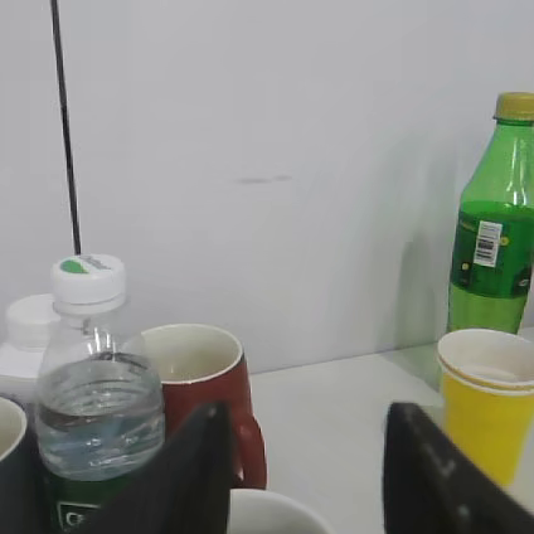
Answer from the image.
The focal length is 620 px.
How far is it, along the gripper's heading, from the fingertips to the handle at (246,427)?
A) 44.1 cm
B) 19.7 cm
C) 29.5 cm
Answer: B)
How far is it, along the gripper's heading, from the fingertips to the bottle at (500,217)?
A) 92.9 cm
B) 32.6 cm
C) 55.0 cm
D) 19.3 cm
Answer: B)
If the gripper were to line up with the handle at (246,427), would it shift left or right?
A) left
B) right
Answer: A)
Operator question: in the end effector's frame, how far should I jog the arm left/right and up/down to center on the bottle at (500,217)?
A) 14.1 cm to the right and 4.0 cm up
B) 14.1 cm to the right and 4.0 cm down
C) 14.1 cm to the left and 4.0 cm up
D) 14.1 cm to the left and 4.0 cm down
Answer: B)
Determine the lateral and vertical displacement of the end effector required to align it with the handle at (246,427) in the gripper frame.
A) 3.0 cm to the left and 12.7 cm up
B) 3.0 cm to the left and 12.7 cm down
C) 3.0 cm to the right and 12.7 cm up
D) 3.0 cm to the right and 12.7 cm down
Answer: B)
